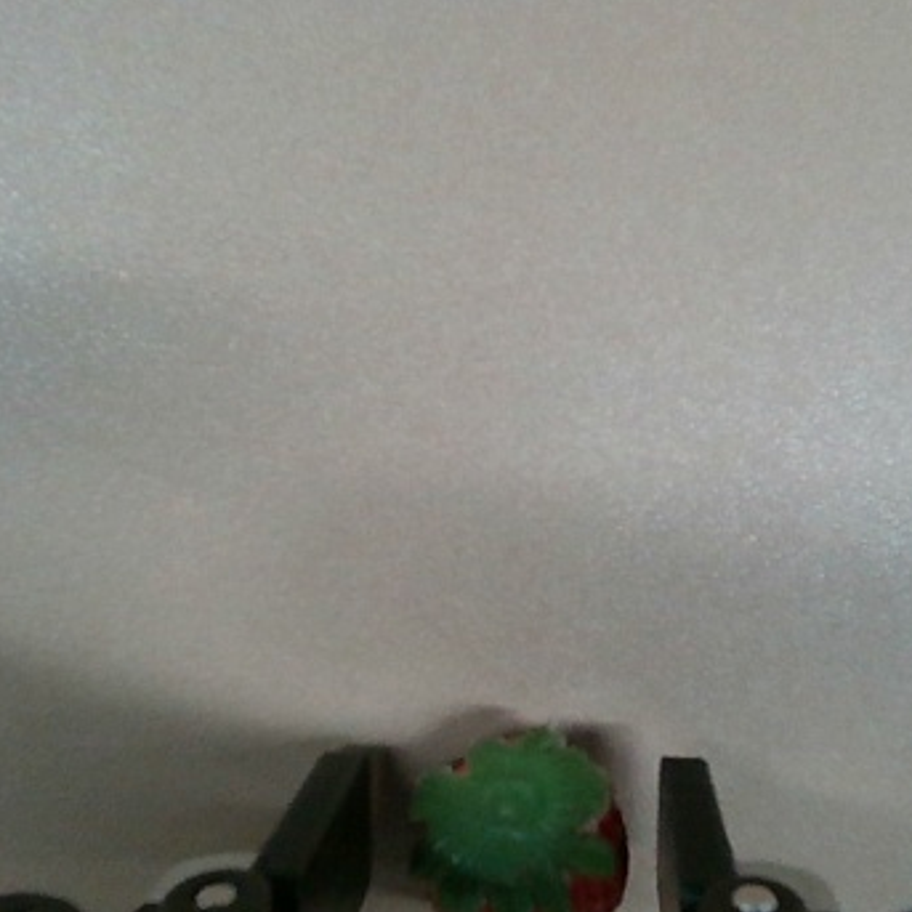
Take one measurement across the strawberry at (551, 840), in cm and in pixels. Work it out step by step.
Actual size ≈ 2.9 cm
Edges: (430, 881), (620, 818)
Size in the image = √((620 − 430)² + (881 − 818)²) = 200 px
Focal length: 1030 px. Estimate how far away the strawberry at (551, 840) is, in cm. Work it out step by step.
Distance = focal length × actual size ÷ size in the image = 1030 × 2.9 ÷ 200 = 14.9 cm
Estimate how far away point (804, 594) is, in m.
0.169
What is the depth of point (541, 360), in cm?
15.9
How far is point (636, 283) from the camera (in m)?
0.161
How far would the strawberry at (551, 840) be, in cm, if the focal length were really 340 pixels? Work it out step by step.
Distance = focal length × actual size ÷ size in the image = 340 × 2.9 ÷ 200 = 4.9 cm
